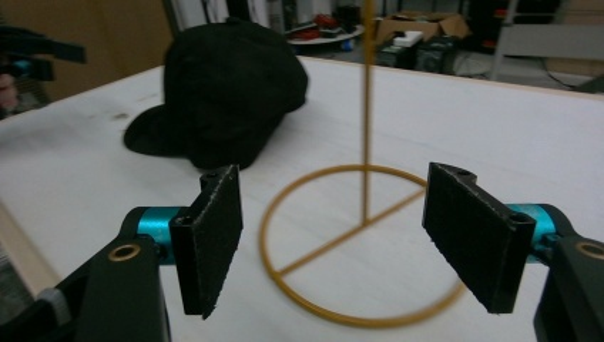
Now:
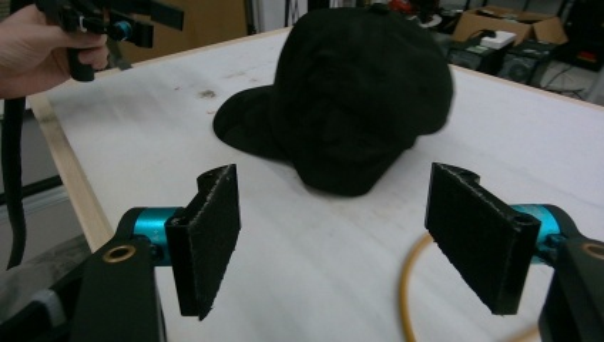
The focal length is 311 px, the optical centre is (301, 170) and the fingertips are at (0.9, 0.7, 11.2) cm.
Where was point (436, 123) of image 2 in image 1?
[289, 100]
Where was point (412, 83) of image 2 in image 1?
[258, 72]
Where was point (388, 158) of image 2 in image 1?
[256, 134]
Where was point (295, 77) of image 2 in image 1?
[170, 83]
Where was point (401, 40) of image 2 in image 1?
[248, 42]
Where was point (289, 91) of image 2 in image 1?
[169, 96]
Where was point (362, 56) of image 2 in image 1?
[214, 57]
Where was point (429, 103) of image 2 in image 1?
[277, 85]
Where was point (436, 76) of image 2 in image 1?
[280, 64]
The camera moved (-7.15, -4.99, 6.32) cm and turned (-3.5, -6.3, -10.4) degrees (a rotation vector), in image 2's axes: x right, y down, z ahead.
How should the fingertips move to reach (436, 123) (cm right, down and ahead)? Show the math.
Match in image 1: (289, 100)
Lens distortion: small
With the camera's turn undone = (289, 100) rotated by (3.5, 6.3, 10.4) degrees = (338, 82)
Shift in x = 338 − 436 = -98 px
Pixels from centre = 338 − 301 = 37 px
Depth = (focal length × move right − pixels from centre × move ahead) ÷ shift = (311 × (-7.15) − 37 × 6.32) ÷ (-98) = (-2223.65 − 233.84) ÷ (-98) = -2457.49 ÷ (-98) = 25.1 cm
Right of the camera = (x − centre x) × depth ÷ focal length = (436 − 301) × 25.1 ÷ 311 = 10.9 cm
Down from the camera = (y − centre y) × depth ÷ focal length = (123 − 170) × 25.1 ÷ 311 = -3.8 cm
Offset = (right, down, depth) − fingertips = (10.9, -3.8, 25.1) − (0.9, 0.7, 11.2) = (10.0, -4.5, 13.9) cm
Would closing now pinch that exact spot? no
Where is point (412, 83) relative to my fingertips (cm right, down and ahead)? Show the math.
Match in image 1: (258, 72)
Lens distortion: small
With the camera's turn undone = (258, 72) rotated by (3.5, 6.3, 10.4) degrees = (312, 48)
Shift in x = 312 − 412 = -100 px
Pixels from centre = 312 − 301 = 11 px
Depth = (focal length × move right − pixels from centre × move ahead) ÷ shift = (311 × (-7.15) − 11 × 6.32) ÷ (-100) = (-2223.65 − 69.52) ÷ (-100) = -2293.17 ÷ (-100) = 22.9 cm
Right of the camera = (x − centre x) × depth ÷ focal length = (412 − 301) × 22.9 ÷ 311 = 8.2 cm
Down from the camera = (y − centre y) × depth ÷ focal length = (83 − 170) × 22.9 ÷ 311 = -6.4 cm
Offset = (right, down, depth) − fingertips = (8.2, -6.4, 22.9) − (0.9, 0.7, 11.2) = (7.3, -7.1, 11.7) cm
Would closing now pinch that exact spot? no
